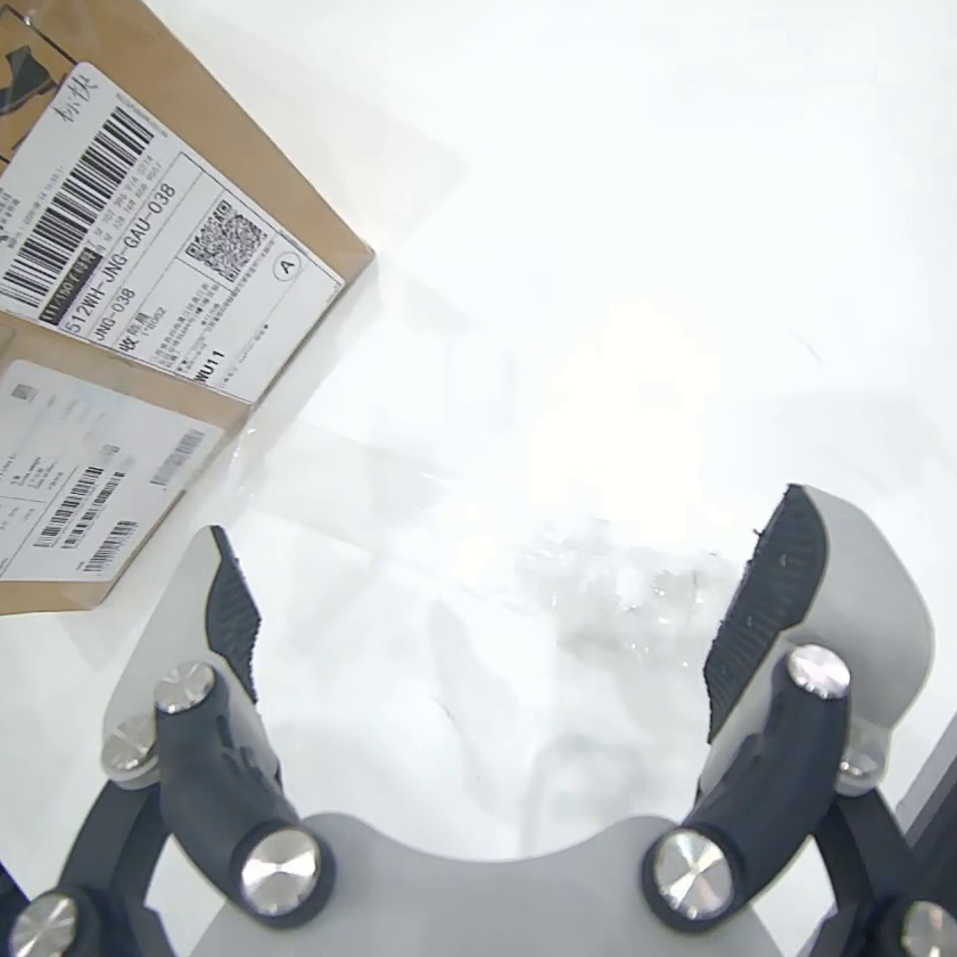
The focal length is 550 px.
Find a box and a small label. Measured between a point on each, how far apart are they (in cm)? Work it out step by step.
Box: at (63, 264), depth ≈ 16.4 cm
Small label: at (108, 234), depth ≈ 16.8 cm
Difference across the image ≈ 1.6 cm
Depth difference = 16.8 - 16.4 = 0.4 cm
Straight-line distance = √(difference across the image² + depth difference²) = √(1.6² + 0.4²) = 1.6 cm
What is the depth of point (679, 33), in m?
0.23
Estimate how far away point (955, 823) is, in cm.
57.8
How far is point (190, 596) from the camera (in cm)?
9.8
